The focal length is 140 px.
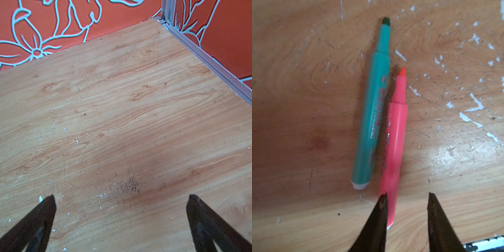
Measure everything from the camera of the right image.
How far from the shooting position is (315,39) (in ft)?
0.39

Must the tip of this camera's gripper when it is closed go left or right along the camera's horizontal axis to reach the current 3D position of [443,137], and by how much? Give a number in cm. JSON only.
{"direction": "right", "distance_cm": 3.9}

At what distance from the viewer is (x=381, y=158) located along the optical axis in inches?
4.95

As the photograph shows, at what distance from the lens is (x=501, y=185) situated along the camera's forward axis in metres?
0.11

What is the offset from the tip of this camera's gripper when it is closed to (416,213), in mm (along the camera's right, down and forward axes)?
(18, 28, 34)

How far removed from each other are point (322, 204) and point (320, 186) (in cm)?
1.5

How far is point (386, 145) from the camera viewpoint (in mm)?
111

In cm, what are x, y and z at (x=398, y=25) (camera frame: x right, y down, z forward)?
(1.7, -7.4, 10.8)

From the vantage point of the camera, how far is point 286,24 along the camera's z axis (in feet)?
0.40

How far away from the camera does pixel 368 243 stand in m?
0.06

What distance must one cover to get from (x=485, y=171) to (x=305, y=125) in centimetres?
16.1

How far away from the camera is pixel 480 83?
4.07 inches

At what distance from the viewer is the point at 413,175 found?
12.3 cm

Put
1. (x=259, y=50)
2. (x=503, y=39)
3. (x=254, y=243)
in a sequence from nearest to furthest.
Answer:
(x=503, y=39) < (x=259, y=50) < (x=254, y=243)

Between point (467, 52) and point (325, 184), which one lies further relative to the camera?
point (325, 184)

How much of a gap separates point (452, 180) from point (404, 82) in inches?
3.59

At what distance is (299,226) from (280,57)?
0.14m

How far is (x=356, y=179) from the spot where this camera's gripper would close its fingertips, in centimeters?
4.1

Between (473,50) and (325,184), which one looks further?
(325,184)

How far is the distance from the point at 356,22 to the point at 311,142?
0.320ft

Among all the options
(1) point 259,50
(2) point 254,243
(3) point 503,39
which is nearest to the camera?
(3) point 503,39

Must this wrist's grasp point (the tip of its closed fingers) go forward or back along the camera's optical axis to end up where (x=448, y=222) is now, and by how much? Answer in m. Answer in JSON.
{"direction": "back", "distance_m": 0.026}

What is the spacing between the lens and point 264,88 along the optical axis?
131 millimetres

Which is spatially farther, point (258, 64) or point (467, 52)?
point (258, 64)

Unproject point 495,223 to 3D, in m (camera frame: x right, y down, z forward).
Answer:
(0.110, 0.087, 0.118)

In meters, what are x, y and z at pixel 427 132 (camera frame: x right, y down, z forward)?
(0.043, 0.005, 0.116)

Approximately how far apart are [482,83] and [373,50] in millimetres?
93
